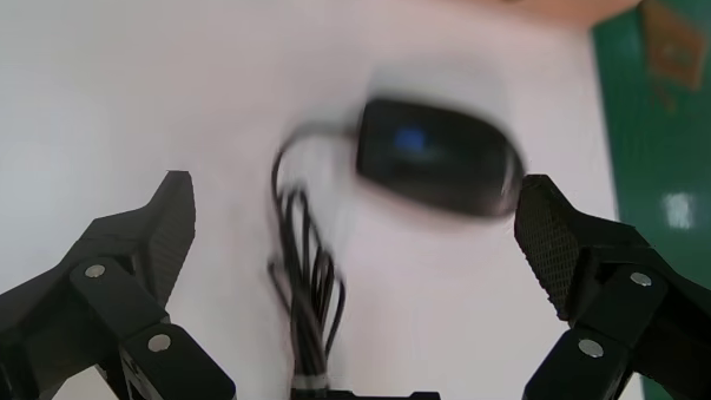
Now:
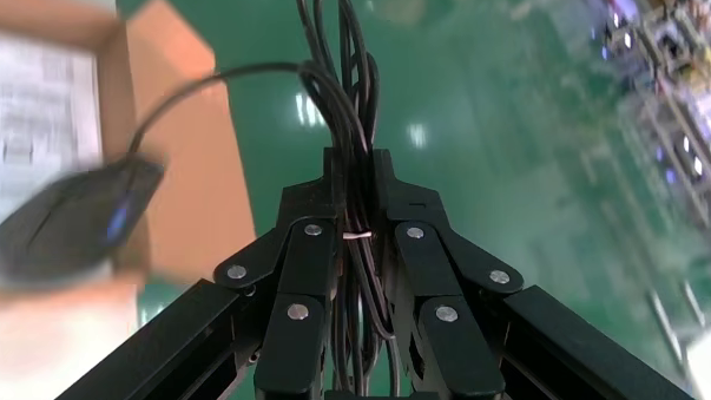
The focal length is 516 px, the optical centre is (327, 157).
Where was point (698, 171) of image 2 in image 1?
out of view
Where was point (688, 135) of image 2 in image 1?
out of view
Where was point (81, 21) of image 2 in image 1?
out of view
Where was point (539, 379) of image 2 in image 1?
on the gripper
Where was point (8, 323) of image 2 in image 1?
[504, 25]
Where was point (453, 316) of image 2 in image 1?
on the gripper
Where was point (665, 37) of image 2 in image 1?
out of view
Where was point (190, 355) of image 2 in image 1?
on the gripper
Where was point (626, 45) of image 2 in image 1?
out of view
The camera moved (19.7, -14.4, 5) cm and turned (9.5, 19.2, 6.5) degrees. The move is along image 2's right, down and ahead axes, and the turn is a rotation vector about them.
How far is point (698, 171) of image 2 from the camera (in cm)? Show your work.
Match in image 1: out of view, so can't triangulate
Depth ≈ 454.7 cm
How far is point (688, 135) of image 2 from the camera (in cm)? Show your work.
Match in image 1: out of view, so can't triangulate
Depth ≈ 461.1 cm
